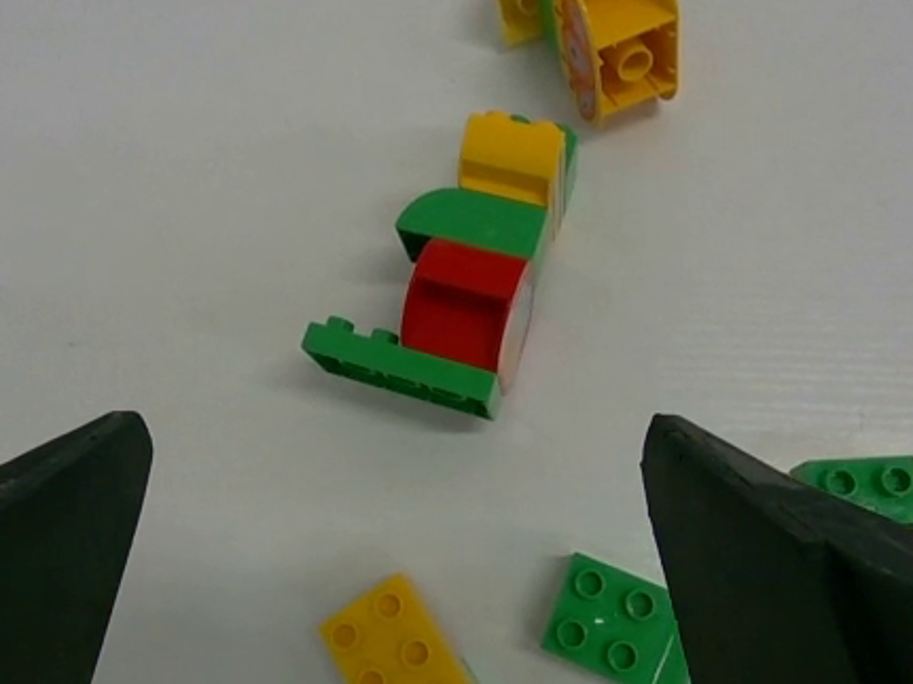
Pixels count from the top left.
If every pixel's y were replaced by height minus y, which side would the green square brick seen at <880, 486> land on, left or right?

right

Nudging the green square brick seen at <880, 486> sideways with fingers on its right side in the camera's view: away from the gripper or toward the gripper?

toward the gripper

